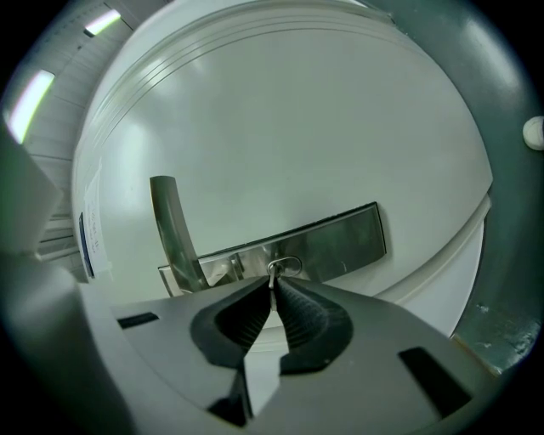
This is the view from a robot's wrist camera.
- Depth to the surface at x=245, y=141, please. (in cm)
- ~14.6 cm.
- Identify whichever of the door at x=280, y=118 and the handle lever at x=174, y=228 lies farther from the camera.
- The door.
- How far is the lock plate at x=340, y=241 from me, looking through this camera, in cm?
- ~13.3 cm.
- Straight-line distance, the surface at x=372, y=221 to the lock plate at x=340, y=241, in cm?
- ~4.9 cm.
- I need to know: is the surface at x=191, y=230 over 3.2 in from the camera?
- Yes.
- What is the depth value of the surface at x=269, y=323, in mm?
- ~148 mm.
